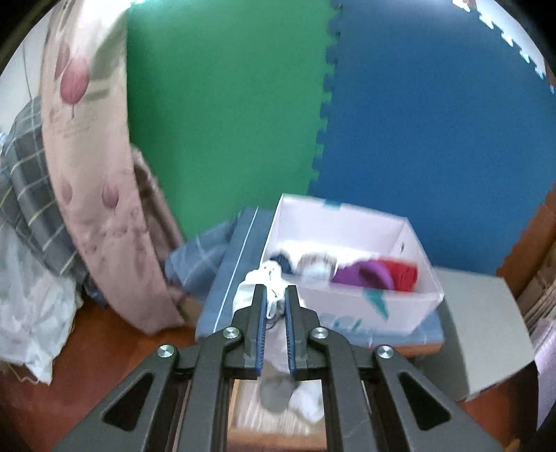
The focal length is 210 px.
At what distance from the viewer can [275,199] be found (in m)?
0.638

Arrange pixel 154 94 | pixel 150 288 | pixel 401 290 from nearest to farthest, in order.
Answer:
pixel 401 290, pixel 154 94, pixel 150 288

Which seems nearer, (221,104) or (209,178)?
(221,104)

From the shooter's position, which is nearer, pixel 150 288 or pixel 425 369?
pixel 425 369

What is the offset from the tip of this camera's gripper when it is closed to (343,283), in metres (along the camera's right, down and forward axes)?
(0.101, 0.037, 0.179)

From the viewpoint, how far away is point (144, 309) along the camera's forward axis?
0.623 meters

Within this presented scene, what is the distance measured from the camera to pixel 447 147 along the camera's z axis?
416 mm

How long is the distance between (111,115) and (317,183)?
629 millimetres

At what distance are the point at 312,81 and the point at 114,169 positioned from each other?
0.579 meters

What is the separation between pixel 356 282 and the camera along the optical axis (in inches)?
11.79

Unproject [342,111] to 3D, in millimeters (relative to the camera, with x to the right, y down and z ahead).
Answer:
(163, -310, 449)

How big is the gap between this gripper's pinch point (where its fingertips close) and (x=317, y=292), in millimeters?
153

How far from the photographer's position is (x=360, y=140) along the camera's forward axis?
1.588ft

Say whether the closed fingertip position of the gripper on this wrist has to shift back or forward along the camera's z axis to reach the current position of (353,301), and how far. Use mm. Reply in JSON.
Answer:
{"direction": "forward", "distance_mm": 147}

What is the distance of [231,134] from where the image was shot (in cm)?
54.2

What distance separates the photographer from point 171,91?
0.472 metres

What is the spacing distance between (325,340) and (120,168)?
65.0 cm

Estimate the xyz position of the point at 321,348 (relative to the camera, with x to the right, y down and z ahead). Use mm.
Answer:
(17, 42, 71)

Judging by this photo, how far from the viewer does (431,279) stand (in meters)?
0.293

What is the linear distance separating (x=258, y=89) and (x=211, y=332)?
0.550m

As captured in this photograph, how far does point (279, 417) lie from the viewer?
0.362 metres

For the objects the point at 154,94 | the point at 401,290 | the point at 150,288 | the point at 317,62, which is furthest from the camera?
the point at 150,288

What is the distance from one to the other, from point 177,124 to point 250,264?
0.480 metres

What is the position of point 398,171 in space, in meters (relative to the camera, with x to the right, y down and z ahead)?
(0.338, -0.179, 0.509)

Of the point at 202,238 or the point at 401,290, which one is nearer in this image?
the point at 401,290

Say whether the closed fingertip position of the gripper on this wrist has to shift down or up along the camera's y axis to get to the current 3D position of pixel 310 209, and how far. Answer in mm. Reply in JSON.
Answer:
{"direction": "up", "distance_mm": 91}

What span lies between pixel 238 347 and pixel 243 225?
1.579 feet
